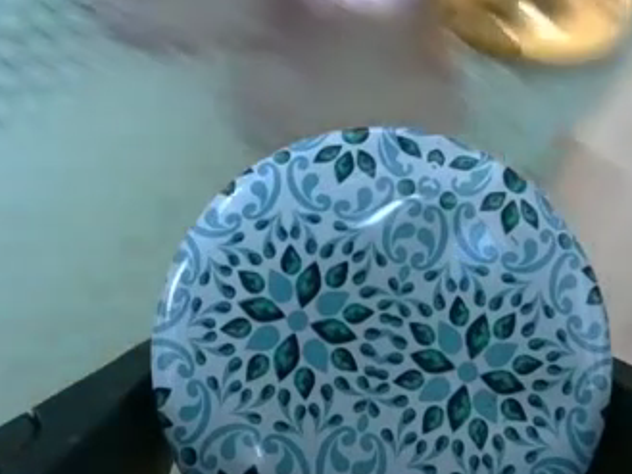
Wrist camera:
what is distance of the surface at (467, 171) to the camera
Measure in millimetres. 84mm.
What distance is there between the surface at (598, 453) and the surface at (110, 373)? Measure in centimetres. 7.0cm.
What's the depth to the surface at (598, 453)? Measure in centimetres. 8.7cm.
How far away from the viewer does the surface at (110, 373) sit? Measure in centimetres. 8.8cm.
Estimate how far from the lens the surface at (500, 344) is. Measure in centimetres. 8.0cm.
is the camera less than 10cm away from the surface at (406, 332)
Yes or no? Yes.
